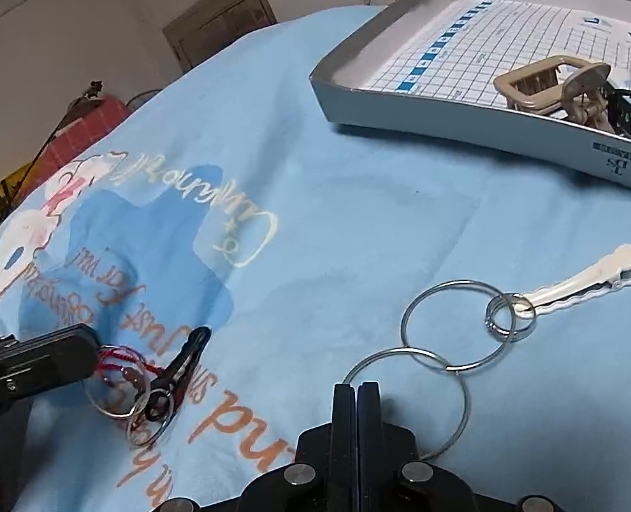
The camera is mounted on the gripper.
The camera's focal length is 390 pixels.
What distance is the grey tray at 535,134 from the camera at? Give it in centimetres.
15.1 cm
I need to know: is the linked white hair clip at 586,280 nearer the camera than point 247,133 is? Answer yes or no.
Yes
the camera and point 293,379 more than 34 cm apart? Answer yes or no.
No
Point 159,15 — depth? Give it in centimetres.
183.8 cm
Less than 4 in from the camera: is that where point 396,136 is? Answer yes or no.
No
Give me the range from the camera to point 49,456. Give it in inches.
5.6 in
